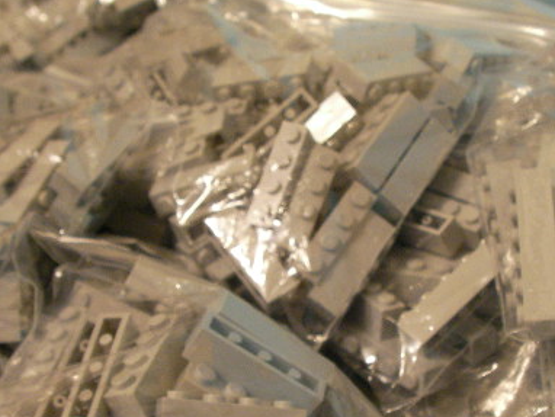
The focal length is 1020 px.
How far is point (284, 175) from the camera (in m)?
0.28
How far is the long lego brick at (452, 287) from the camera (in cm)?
30.2
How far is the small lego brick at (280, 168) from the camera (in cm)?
28.7
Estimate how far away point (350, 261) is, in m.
0.27
